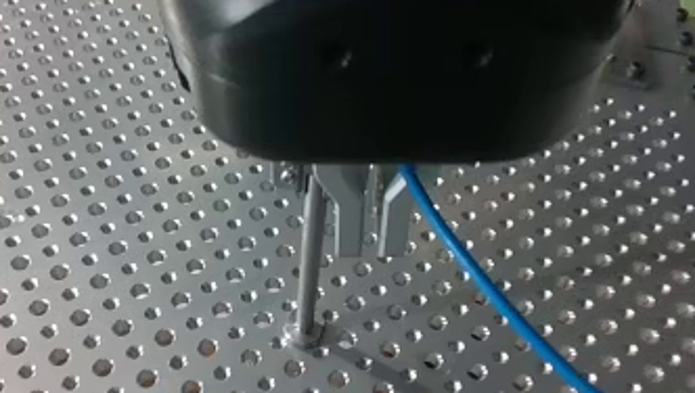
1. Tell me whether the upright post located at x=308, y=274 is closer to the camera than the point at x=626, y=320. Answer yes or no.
yes
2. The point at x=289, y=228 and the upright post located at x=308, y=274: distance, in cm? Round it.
8cm
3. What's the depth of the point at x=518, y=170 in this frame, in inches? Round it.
15in
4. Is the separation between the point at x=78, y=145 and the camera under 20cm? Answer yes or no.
no
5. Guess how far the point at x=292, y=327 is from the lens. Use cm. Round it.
29cm
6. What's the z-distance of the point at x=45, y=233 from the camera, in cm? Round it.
32cm
